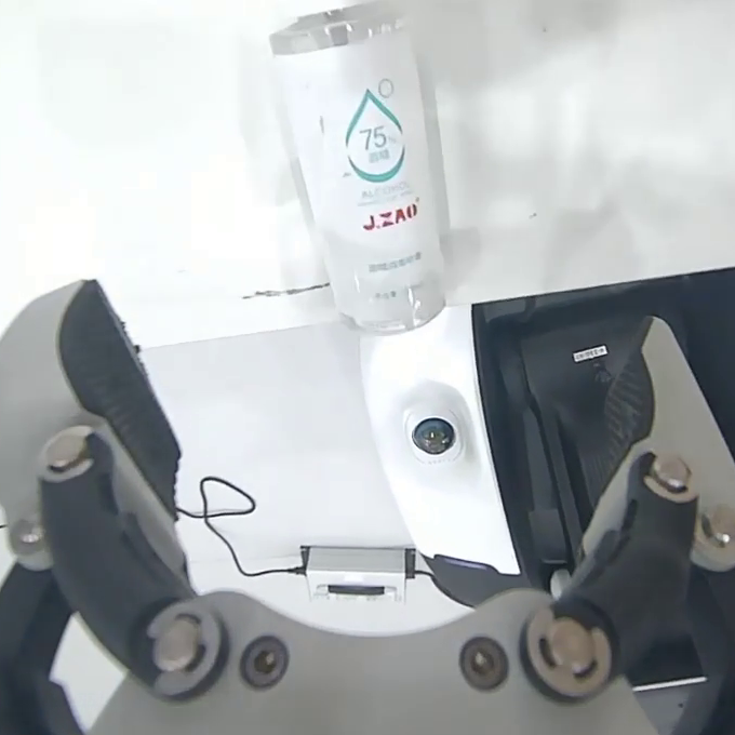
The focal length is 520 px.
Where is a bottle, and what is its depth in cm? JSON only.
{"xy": [343, 61], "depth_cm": 12.8}
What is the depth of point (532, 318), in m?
0.66
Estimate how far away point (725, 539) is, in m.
0.08
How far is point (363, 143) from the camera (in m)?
0.14
